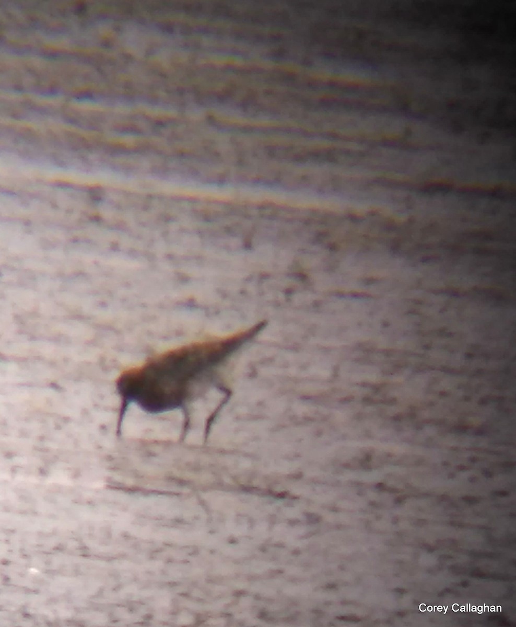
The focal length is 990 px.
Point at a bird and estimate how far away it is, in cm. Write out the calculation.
Position in the image: (182, 377)
Edge pixels: (118, 413), (266, 323)
Apparent span = √((266 - 118)² + (413 - 323)²) = 173 px
Actual span ≈ 15.5 cm
Distance = focal length × actual span / apparent span = 990 × 15.5 / 173 = 88.7 cm
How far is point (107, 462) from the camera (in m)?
0.889
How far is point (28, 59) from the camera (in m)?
0.925
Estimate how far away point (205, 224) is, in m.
0.920
